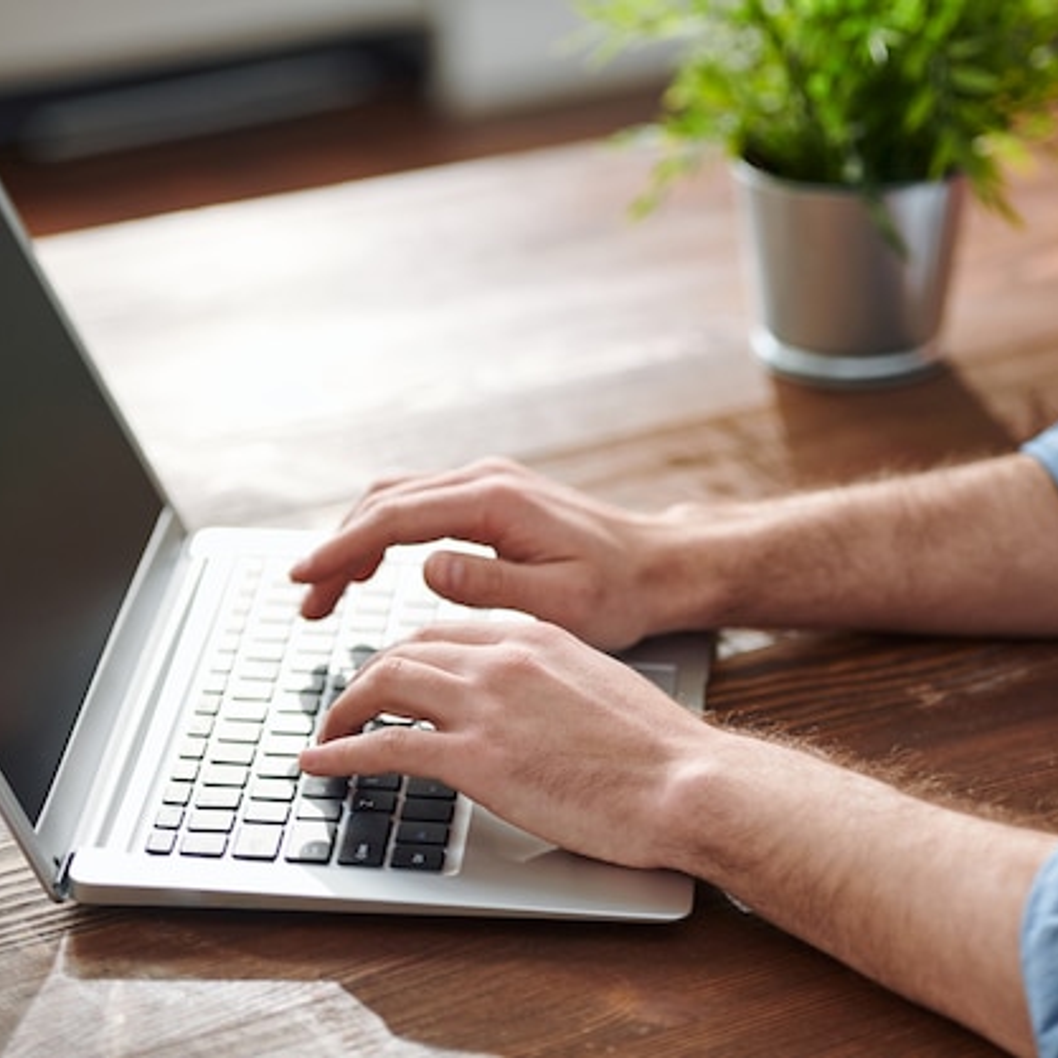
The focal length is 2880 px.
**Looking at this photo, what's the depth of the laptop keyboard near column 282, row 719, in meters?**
1.224

